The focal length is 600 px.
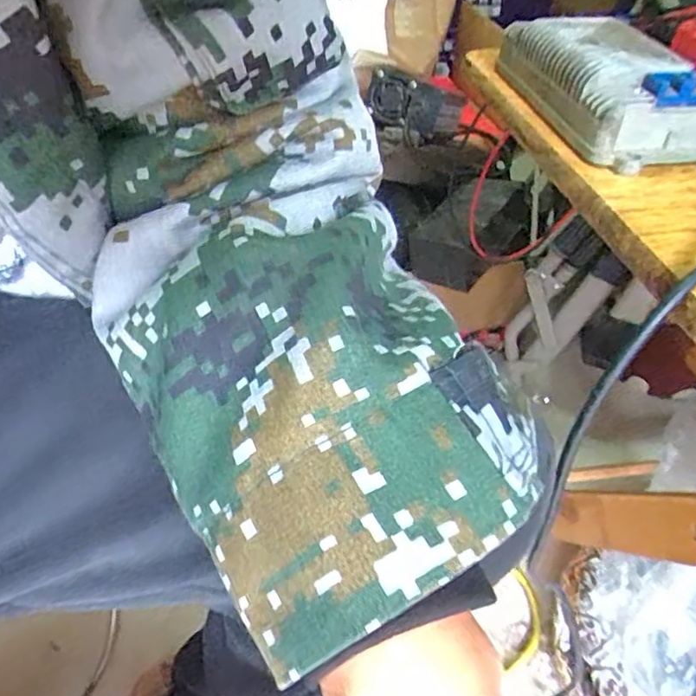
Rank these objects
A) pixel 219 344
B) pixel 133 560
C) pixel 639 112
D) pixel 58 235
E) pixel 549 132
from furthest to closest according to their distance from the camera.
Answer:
pixel 549 132
pixel 639 112
pixel 133 560
pixel 58 235
pixel 219 344

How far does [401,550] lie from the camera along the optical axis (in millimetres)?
160

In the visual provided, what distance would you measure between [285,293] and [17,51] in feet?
0.34

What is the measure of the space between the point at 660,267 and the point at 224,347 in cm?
18.9

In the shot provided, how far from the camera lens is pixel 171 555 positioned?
0.843ft

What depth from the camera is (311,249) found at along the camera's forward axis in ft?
0.63

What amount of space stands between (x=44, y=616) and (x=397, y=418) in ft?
2.18

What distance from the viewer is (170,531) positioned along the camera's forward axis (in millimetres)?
260

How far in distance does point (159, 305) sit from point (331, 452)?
0.08m

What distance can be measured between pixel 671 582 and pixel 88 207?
1.847ft

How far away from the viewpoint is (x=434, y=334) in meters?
0.20

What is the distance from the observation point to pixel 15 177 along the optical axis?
0.649 ft

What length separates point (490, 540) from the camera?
165 mm

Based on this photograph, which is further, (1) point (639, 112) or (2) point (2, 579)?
(1) point (639, 112)

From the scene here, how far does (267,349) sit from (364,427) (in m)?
0.04

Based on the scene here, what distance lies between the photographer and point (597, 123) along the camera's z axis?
315 mm

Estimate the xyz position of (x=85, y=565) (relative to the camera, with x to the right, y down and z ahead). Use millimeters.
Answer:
(-117, 97, 262)

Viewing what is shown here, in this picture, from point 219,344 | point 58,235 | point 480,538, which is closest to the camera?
point 480,538

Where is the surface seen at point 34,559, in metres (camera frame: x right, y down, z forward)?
(-0.141, 0.095, 0.264)

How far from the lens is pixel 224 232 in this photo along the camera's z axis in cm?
20.1

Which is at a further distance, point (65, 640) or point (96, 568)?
point (65, 640)

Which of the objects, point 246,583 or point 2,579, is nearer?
point 246,583

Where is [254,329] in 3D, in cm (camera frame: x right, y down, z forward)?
(-3.0, -0.6, 19.2)
